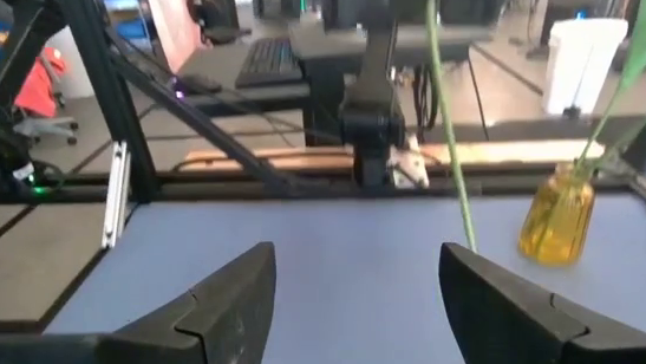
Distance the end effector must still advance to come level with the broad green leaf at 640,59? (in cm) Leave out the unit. 29
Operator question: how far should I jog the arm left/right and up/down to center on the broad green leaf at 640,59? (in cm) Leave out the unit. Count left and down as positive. [-29, -5]
